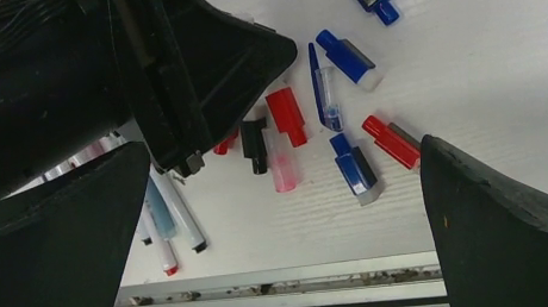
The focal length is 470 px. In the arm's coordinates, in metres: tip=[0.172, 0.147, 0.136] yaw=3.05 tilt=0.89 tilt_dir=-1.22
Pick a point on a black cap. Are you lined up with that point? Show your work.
Black cap: pixel (255, 145)
Where the gripper would land if it went straight down: (389, 108)
Error right in the picture ≈ -0.077 m
Error up in the picture ≈ -0.025 m
Picture right, in the arm's axes = (cos(yaw), sin(yaw)) = (cos(3.05), sin(3.05)) = (-0.996, 0.091)
Picture up, in the arm's axes = (-sin(yaw), cos(yaw)) = (-0.091, -0.996)
Move = error right × picture right + error up × picture up = -0.077 × (-0.996, 0.091) + (-0.025) × (-0.091, -0.996) = (0.079, 0.018) m
Goal = tip + move = (0.172, 0.147) + (0.079, 0.018) = (0.251, 0.165) m
Length of the move = √(0.079² + 0.018²) = 0.081 m
Lined up (within 0.02 m)? 0.081 ≥ 0.02, so no
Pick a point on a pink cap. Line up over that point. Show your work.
Pink cap: pixel (284, 165)
Where the gripper would land if it went straight down: (389, 108)
Error right in the picture ≈ -0.061 m
Error up in the picture ≈ -0.037 m
Picture right, in the arm's axes = (cos(yaw), sin(yaw)) = (cos(3.05), sin(3.05)) = (-0.996, 0.091)
Picture up, in the arm's axes = (-sin(yaw), cos(yaw)) = (-0.091, -0.996)
Move = error right × picture right + error up × picture up = -0.061 × (-0.996, 0.091) + (-0.037) × (-0.091, -0.996) = (0.064, 0.031) m
Goal = tip + move = (0.172, 0.147) + (0.064, 0.031) = (0.236, 0.178) m
Length of the move = √(0.064² + 0.031²) = 0.071 m
Lined up before the move (within 0.02 m)? 0.071 ≥ 0.02, so no
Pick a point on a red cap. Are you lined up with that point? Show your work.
Red cap: pixel (286, 116)
Where the gripper would land if it went straight down: (389, 108)
Error right in the picture ≈ -0.056 m
Error up in the picture ≈ -0.006 m
Picture right, in the arm's axes = (cos(yaw), sin(yaw)) = (cos(3.05), sin(3.05)) = (-0.996, 0.091)
Picture up, in the arm's axes = (-sin(yaw), cos(yaw)) = (-0.091, -0.996)
Move = error right × picture right + error up × picture up = -0.056 × (-0.996, 0.091) + (-0.006) × (-0.091, -0.996) = (0.056, 0.001) m
Goal = tip + move = (0.172, 0.147) + (0.056, 0.001) = (0.228, 0.148) m
Length of the move = √(0.056² + 0.001²) = 0.056 m
Lined up (within 0.02 m)? 0.056 ≥ 0.02, so no
